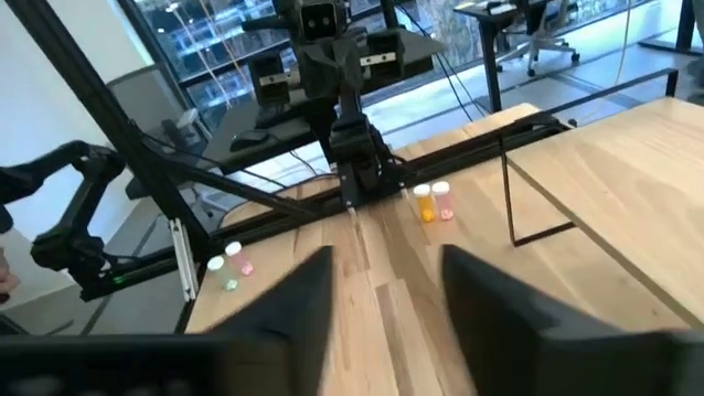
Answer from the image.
Operator: The spot at column 41, row 122 from the spot at column 400, row 168, distance in feet? Digits only.
Robot: 9.6
Operator: The spot at column 610, row 274 from the spot at column 503, row 35, distance in feet? Digits only.
Robot: 11.1
Operator: The spot at column 205, row 86 from the spot at column 562, row 357, distance in feet? Digits only.
Robot: 12.7
Operator: Say the depth of the spot at column 610, row 274. [feet] Digits only.
Robot: 1.3
Operator: Given the spot at column 503, row 35 and the spot at column 481, row 107, return the one farther from the camera.
Robot: spot at column 503, row 35
Operator: Could you figure out which of the spot at column 41, row 122 and the spot at column 400, row 168 is farther away?
Robot: spot at column 41, row 122
